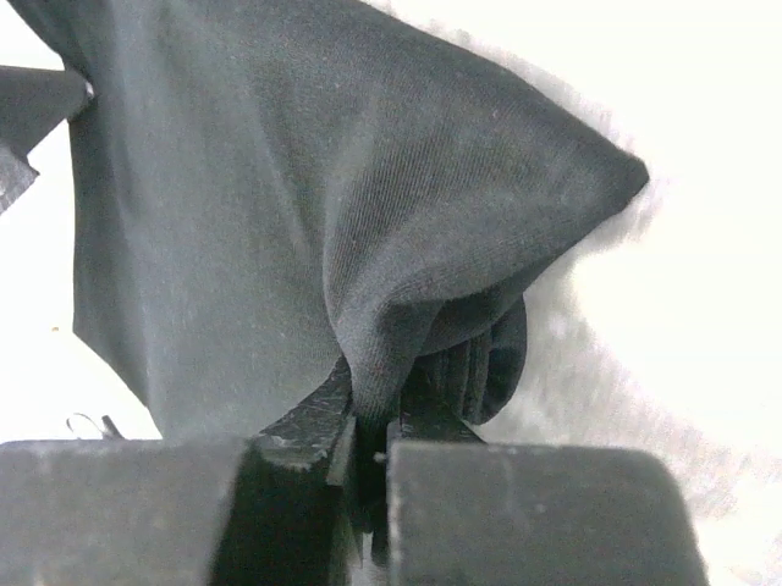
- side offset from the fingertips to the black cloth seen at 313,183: Left 1.9 centimetres.
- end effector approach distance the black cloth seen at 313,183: 2.8 centimetres.
